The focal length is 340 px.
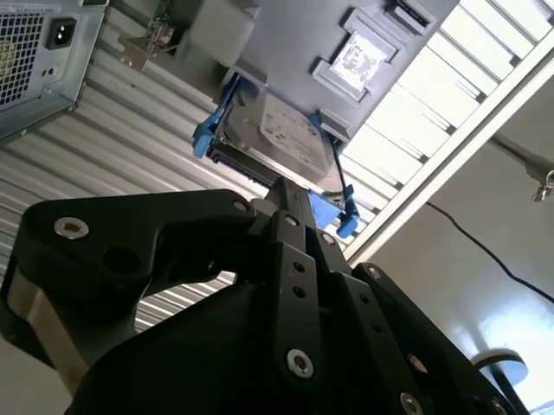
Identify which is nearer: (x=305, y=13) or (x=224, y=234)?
(x=224, y=234)

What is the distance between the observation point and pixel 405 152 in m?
0.369

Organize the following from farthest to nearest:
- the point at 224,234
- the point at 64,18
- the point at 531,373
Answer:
the point at 531,373, the point at 64,18, the point at 224,234

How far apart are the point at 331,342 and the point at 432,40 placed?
0.321 meters

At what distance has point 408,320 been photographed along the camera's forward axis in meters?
0.096

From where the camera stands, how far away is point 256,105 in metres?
0.273

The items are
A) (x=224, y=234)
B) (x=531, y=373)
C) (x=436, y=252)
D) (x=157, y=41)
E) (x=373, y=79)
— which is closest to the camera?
(x=224, y=234)

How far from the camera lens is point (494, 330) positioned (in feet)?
5.326

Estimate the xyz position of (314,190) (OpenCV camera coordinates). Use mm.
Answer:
(24, -10, 218)

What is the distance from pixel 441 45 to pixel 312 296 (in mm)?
320

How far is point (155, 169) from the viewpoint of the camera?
38.2 centimetres

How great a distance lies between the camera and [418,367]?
8.5 centimetres

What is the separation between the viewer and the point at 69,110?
1.090ft

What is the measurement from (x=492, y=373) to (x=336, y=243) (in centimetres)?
220.7

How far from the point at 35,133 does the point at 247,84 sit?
24.1cm

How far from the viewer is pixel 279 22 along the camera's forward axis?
0.298 metres

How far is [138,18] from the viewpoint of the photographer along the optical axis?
0.304 meters

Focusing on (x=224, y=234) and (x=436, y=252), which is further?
(x=436, y=252)

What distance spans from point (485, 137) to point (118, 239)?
15.26 inches

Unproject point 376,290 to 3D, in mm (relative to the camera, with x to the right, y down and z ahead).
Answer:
(31, 26, 106)

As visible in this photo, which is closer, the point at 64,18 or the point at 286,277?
the point at 286,277

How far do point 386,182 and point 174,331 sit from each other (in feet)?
1.173

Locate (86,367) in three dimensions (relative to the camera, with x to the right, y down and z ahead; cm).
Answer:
(-3.4, 2.9, 6.0)
